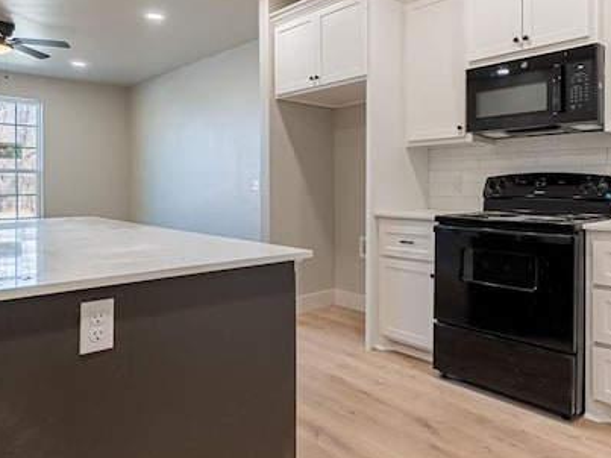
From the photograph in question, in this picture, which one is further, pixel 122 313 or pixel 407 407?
pixel 407 407

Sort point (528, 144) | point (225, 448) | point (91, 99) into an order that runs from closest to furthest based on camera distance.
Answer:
point (225, 448) < point (528, 144) < point (91, 99)

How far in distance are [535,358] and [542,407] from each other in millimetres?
230

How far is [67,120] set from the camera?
7241 millimetres

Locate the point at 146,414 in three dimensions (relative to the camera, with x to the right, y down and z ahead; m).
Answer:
(-0.40, 0.47, 1.31)

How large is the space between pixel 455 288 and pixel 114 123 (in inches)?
258

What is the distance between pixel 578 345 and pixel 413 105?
5.66 ft

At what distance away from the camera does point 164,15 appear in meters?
4.48

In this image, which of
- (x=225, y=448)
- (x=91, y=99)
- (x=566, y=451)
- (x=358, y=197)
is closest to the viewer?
(x=225, y=448)

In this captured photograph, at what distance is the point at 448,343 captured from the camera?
2.66m

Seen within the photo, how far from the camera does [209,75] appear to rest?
589 centimetres

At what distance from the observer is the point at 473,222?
2.48 metres

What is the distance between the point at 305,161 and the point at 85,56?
361cm

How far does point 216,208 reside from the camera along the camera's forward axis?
5869 mm

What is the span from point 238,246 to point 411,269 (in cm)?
161

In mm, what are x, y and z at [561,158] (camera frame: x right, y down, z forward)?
(1461, -403, 2713)

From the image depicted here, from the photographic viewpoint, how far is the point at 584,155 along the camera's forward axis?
262 cm

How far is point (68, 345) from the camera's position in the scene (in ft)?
3.90

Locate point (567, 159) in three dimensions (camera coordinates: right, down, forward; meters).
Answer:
(1.48, -0.39, 2.69)

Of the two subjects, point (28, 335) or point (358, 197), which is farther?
point (358, 197)

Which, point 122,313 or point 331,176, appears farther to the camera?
point 331,176

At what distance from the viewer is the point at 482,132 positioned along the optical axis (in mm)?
2697

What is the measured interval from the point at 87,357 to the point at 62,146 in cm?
688
